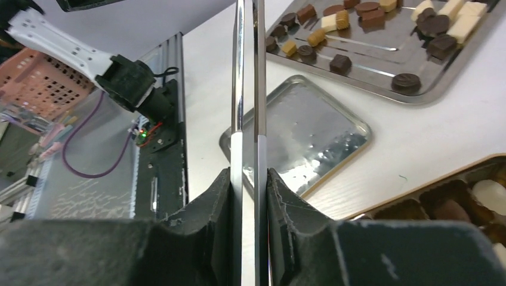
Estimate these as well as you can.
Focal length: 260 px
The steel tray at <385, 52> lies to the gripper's right.
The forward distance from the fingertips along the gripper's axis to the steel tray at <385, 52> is 27.5cm.
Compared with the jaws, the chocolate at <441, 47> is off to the right.
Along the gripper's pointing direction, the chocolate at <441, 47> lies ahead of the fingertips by 23.0cm.
